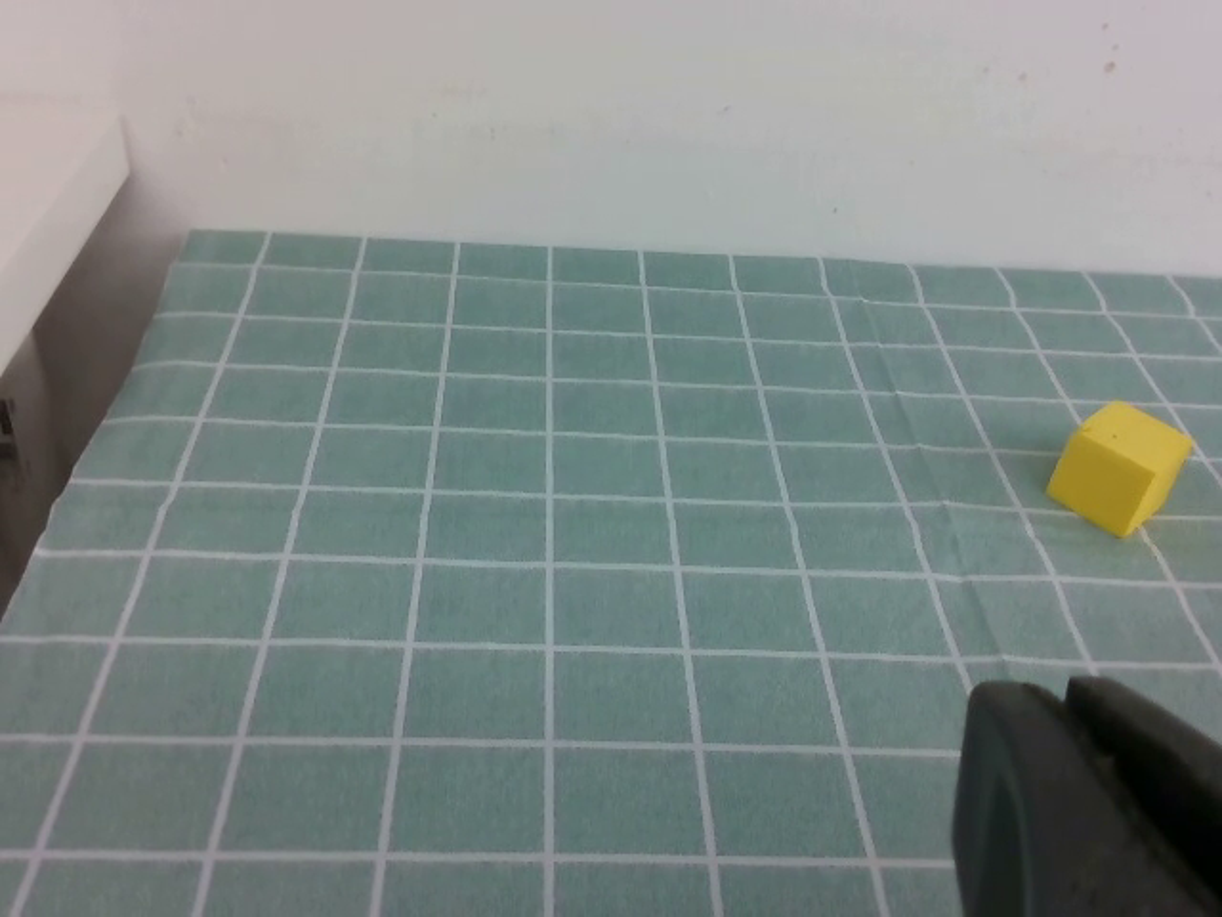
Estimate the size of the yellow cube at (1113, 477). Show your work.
Actual span ≈ 4.8 cm
Edges: (1092, 520), (1145, 414)
Apparent span = √((1145 - 1092)² + (520 - 414)²) = 119 px
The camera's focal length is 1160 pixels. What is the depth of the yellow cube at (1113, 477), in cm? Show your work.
Distance = focal length · actual span / apparent span = 1160 · 4.8 / 119 = 46.8 cm
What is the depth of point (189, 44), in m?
0.556
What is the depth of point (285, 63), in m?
0.564
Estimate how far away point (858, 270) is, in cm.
63.8
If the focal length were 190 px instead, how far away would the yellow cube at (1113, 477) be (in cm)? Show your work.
Distance = focal length · actual span / apparent span = 190 · 4.8 / 119 = 7.7 cm
